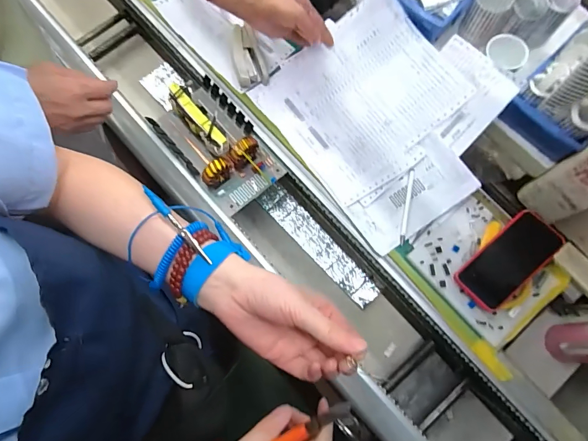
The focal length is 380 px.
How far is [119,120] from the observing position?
649 millimetres

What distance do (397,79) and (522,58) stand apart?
0.606 feet

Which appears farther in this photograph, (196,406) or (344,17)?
(344,17)

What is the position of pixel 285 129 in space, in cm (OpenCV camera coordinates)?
(-1.7, -15.4, 66.2)

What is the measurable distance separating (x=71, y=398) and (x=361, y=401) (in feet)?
1.453

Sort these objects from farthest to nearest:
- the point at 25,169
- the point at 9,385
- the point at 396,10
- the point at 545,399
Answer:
the point at 396,10
the point at 545,399
the point at 25,169
the point at 9,385

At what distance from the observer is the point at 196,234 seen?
306mm

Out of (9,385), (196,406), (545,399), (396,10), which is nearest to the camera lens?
(9,385)

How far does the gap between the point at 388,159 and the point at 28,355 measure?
22.65 inches

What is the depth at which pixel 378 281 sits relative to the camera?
0.710 meters

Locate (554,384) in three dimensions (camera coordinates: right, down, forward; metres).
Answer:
(0.455, 0.290, 0.667)

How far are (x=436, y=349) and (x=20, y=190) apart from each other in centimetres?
65.9

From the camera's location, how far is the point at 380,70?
666mm

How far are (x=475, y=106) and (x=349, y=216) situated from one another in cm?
26.0

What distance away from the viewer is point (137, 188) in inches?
13.23

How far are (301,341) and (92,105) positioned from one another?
0.384 metres

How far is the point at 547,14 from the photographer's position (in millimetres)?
635

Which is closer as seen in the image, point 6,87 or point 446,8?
point 6,87

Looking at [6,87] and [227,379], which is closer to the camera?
[6,87]

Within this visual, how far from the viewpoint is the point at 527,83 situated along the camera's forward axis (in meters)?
0.603

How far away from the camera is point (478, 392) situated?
632mm

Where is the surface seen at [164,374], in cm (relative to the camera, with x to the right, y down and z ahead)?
(-15.4, 18.2, 42.2)

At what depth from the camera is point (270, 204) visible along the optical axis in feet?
2.440
